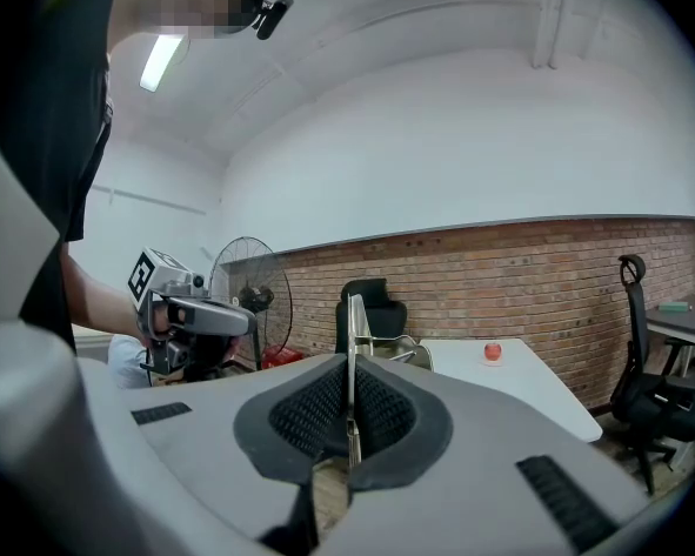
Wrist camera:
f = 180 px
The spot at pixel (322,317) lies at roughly 1.511 m from the camera.
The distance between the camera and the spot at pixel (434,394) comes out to 0.067 m.
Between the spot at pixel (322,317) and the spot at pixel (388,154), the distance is 1.385 m.
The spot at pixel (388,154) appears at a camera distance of 1.081 m.
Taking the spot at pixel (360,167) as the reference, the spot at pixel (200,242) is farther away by 0.910 m.
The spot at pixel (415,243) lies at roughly 1.147 m from the camera.
